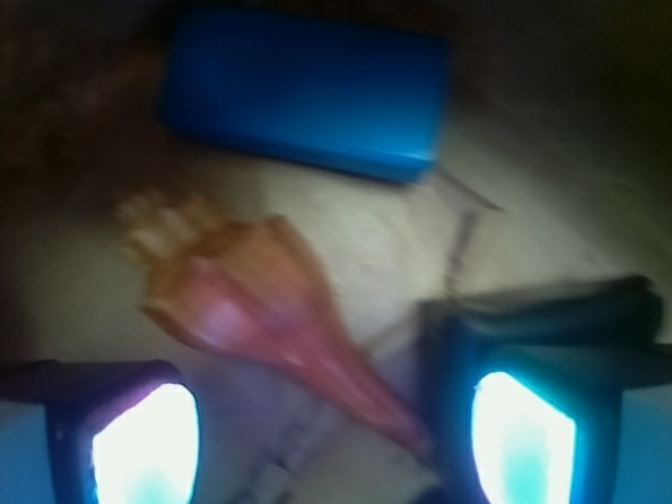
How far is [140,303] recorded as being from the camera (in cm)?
11.3

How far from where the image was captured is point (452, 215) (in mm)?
113

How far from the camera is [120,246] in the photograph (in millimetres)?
115

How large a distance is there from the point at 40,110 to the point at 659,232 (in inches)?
8.64

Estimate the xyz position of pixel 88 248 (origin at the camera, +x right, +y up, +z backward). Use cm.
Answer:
(-8.4, 0.1, -11.5)

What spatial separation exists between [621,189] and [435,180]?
6.1cm

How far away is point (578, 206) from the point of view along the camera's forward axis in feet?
0.372

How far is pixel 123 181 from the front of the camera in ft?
0.382

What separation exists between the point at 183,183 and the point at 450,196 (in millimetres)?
85

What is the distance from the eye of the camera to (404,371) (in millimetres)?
109

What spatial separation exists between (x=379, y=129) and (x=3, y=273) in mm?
139

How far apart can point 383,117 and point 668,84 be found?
0.352 ft

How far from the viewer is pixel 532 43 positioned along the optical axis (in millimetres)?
116

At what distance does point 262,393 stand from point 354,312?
0.039 m

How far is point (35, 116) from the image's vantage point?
0.389 feet

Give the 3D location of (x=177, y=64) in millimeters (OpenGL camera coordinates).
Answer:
(-48, 57, -105)

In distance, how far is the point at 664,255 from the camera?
0.371ft

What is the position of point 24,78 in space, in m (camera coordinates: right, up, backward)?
(-0.117, 0.066, -0.119)
